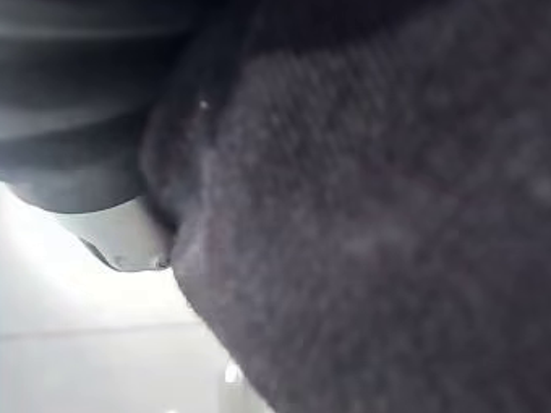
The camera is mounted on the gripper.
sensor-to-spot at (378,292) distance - 6.3 centimeters
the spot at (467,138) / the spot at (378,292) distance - 2.3 centimeters
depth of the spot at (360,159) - 6.0 centimeters
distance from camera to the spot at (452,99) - 5.9 centimeters
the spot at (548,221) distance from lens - 6.8 centimeters
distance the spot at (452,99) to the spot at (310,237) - 2.5 centimeters
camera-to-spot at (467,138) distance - 5.8 centimeters
